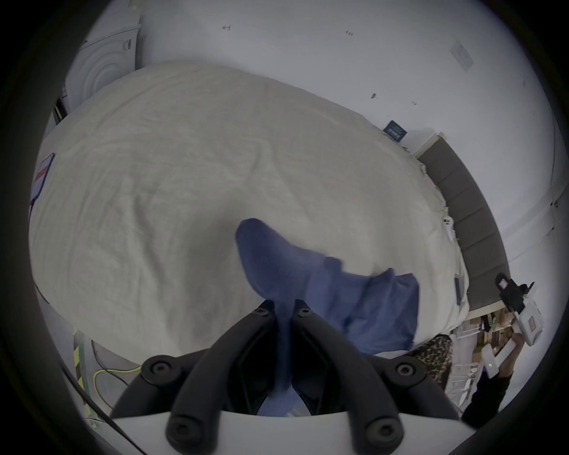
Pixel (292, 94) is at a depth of 63.2cm.
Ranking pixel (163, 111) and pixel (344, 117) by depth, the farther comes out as pixel (344, 117).
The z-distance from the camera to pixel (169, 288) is 18.4cm.
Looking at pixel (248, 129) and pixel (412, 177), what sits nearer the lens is pixel (248, 129).
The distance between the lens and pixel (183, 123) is 31.0cm.
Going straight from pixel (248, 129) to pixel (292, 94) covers 48.4cm.
